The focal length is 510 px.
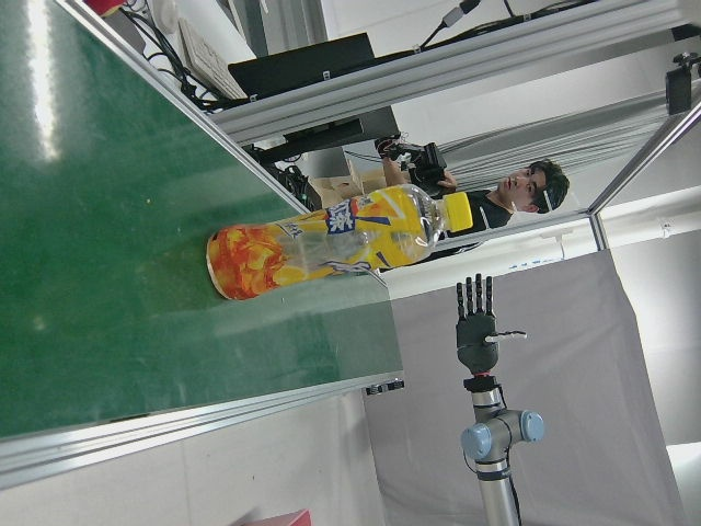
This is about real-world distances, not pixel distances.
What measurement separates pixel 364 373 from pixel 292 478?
27.7 centimetres

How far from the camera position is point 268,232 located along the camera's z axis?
1.362 feet

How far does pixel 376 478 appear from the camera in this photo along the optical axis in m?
1.744

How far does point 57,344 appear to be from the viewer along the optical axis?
0.783ft

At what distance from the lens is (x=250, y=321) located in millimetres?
476

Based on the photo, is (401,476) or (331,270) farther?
(401,476)

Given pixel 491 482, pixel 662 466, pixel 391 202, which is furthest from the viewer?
pixel 662 466

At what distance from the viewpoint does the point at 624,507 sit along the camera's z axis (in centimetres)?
155.3

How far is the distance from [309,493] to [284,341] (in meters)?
0.677

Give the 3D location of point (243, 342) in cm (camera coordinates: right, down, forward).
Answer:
(-9.7, 7.1, 45.1)

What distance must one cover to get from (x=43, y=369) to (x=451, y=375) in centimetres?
162.9

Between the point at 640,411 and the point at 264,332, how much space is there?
1.515m

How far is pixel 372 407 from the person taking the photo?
1.797 meters

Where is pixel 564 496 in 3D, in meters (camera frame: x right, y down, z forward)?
(0.675, 0.743, 1.600)

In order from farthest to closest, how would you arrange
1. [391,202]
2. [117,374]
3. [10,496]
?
[10,496], [391,202], [117,374]

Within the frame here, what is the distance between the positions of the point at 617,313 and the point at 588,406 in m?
0.311

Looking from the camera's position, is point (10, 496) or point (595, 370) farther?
point (595, 370)

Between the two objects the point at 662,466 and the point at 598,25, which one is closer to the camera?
the point at 598,25

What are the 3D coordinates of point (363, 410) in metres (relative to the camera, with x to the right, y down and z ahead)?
(0.038, 0.515, 1.762)

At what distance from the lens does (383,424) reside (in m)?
1.779

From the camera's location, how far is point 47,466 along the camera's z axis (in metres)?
0.219

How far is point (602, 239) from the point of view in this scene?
1705 mm

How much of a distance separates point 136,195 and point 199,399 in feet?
0.485
